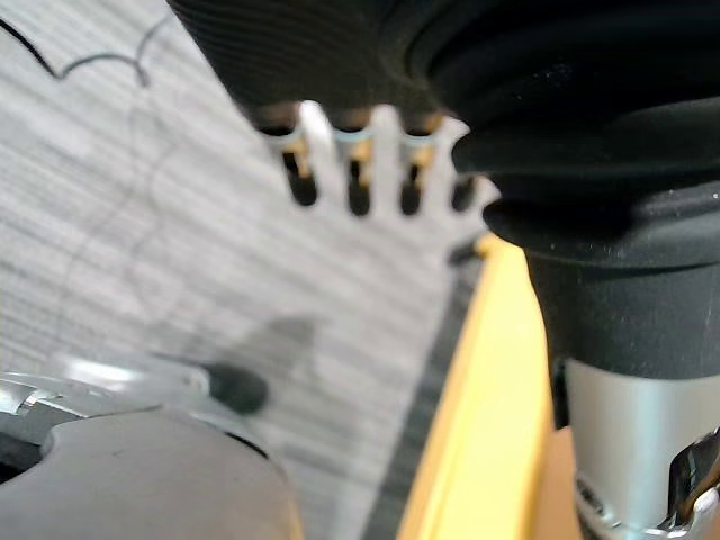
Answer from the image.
(1) Report the point-to-point distance between the surface at 500,519 and the surface at 150,83. (in centimeters) Use a full sentence.
Solution: The distance of the surface at 500,519 from the surface at 150,83 is about 82.9 cm.
(2) Please report the distance between the lens and the surface at 309,249. (in centimeters) Use a full sentence.
Solution: In camera coordinates, the surface at 309,249 has a depth of 61.2 cm.
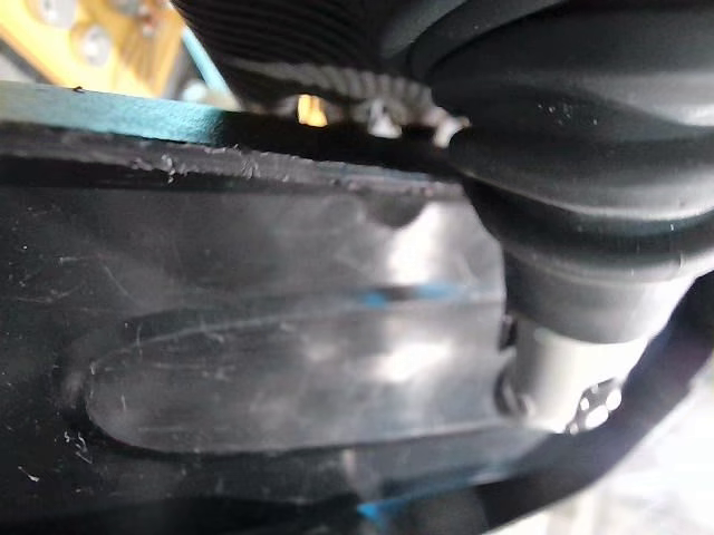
(3) Report the point-to-point distance between the surface at 150,241 and the surface at 602,359. (in centimeters) Use a full sentence.
Solution: The distance of the surface at 150,241 from the surface at 602,359 is about 14.4 cm.
(4) Please report the distance between the lens and the surface at 44,408. (in centimeters) Use a full sentence.
Solution: In camera coordinates, the surface at 44,408 has a depth of 14.9 cm.
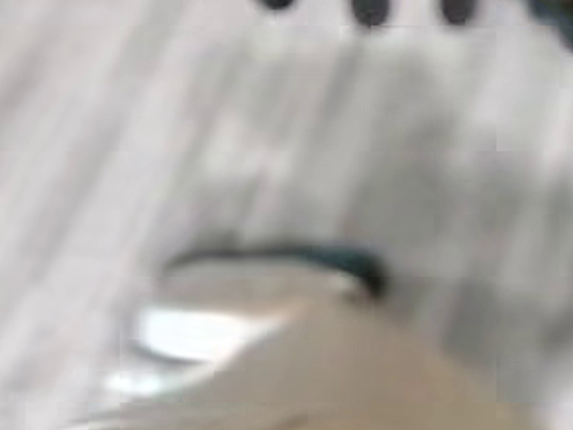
(5) Report the point-to-point distance between the surface at 79,234 and the surface at 552,87. (in centimeters) Use a full sentence.
Solution: The distance of the surface at 79,234 from the surface at 552,87 is about 43.7 cm.
(6) Please report the distance between the lens and the surface at 499,57. (in centimeters) Use a full sentence.
Solution: In camera coordinates, the surface at 499,57 has a depth of 52.9 cm.
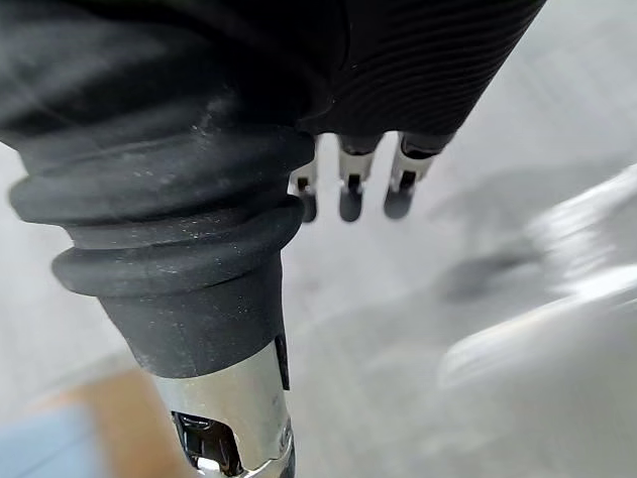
(7) Report the point-to-point distance between the surface at 347,146 and the surface at 326,398. (in centimeters) Use a full sentence.
Solution: The distance of the surface at 347,146 from the surface at 326,398 is about 59.1 cm.
(8) Please report the distance between the lens and the surface at 326,398. (in centimeters) Use a full sentence.
Solution: In camera coordinates, the surface at 326,398 has a depth of 59.5 cm.
